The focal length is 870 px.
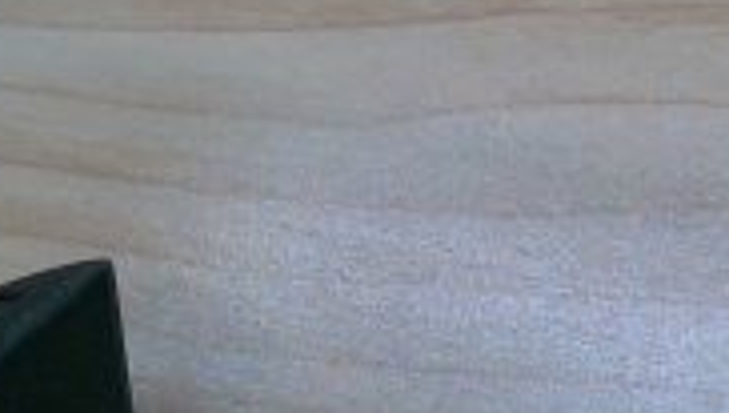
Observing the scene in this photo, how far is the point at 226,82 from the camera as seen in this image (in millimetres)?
164

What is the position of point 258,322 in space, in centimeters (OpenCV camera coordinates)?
(-1.6, 1.9, 14.1)

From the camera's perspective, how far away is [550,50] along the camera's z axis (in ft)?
0.518

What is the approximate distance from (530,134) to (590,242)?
0.90 inches

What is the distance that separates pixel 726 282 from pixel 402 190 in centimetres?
5.5

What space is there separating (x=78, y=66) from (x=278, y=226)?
0.054 m

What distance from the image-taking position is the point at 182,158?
157mm

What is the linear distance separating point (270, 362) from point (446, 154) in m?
0.046

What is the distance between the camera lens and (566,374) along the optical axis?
12.9 centimetres

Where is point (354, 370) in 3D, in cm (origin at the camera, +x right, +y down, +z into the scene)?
(-0.1, 2.5, 13.5)

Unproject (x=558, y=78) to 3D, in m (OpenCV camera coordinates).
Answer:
(0.035, -0.023, 0.155)

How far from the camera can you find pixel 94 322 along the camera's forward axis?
0.093m

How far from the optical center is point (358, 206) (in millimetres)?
148

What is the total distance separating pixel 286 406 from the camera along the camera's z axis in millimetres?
133

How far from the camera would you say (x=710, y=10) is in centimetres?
15.8

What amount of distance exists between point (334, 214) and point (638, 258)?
51mm

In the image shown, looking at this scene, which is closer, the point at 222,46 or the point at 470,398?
the point at 470,398

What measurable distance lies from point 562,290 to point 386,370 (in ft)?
0.100

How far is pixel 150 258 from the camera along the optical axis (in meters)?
0.149
